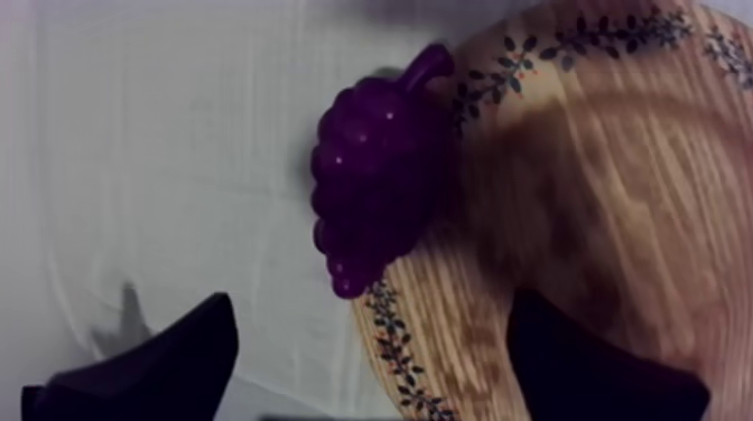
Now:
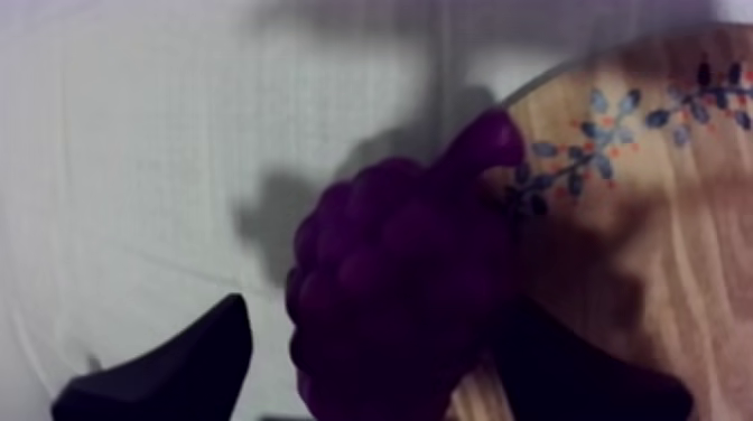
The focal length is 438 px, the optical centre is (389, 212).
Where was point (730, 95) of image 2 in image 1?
[601, 37]
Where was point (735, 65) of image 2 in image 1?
[604, 17]
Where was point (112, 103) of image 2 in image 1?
[177, 61]
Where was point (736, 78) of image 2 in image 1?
[605, 26]
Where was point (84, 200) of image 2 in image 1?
[142, 140]
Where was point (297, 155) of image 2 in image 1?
[319, 88]
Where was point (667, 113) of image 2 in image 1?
[556, 49]
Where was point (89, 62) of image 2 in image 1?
[157, 30]
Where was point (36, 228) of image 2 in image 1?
[88, 174]
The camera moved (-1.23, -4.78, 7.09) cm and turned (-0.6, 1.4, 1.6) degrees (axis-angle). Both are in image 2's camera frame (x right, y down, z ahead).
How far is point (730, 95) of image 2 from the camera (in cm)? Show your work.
Same point in image 1: (601, 37)
Lens distortion: too large to triangulate
Depth ~ 9.9 cm
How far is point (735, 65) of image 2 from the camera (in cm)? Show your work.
Same point in image 1: (604, 17)
Lens distortion: too large to triangulate
Depth ~ 9.5 cm
